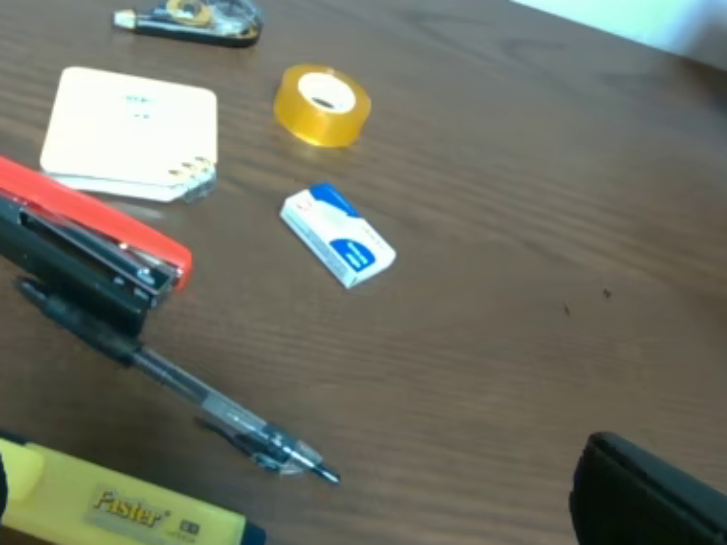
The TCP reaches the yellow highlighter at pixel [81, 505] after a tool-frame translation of 6.1 cm left, 8.3 cm down and 6.4 cm forward.
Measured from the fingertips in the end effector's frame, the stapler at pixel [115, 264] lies 6.5 cm left, 4.2 cm down and 14.4 cm forward.
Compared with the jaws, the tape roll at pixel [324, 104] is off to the right.
